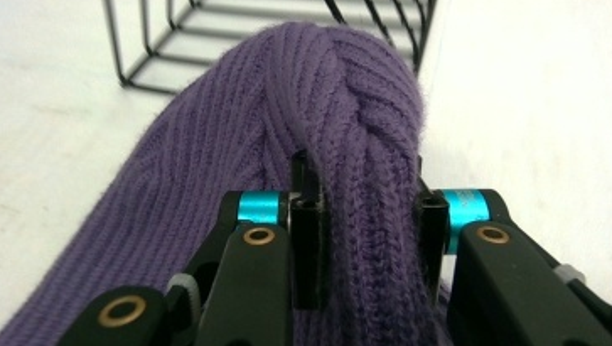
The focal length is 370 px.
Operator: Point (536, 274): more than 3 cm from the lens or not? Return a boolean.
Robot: true
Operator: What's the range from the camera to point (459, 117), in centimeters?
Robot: ~20.4 cm
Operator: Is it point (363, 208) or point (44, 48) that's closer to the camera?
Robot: point (363, 208)
